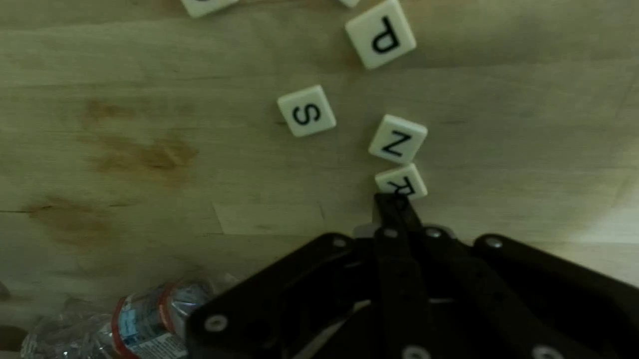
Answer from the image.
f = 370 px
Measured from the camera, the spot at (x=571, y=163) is 152 mm away.
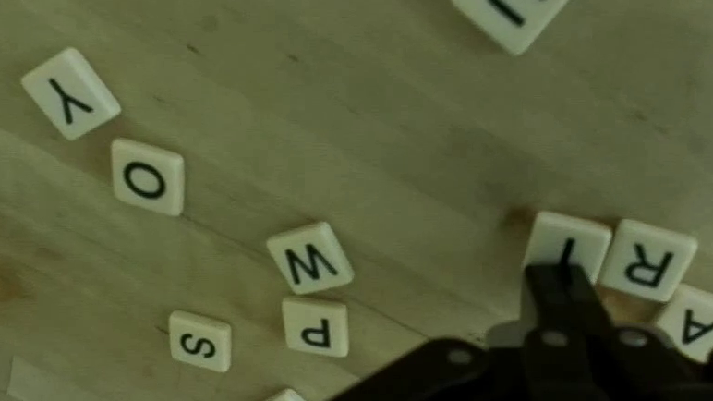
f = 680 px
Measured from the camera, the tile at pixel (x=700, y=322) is 161 mm away.
